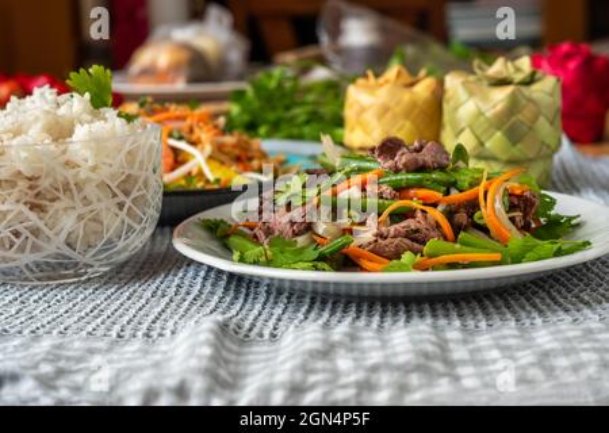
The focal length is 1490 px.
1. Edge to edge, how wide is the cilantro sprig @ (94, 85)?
about 31 millimetres
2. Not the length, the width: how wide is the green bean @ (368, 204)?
about 8 millimetres
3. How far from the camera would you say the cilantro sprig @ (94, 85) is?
about 980 millimetres
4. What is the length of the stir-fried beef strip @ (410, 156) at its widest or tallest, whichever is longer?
about 49 millimetres
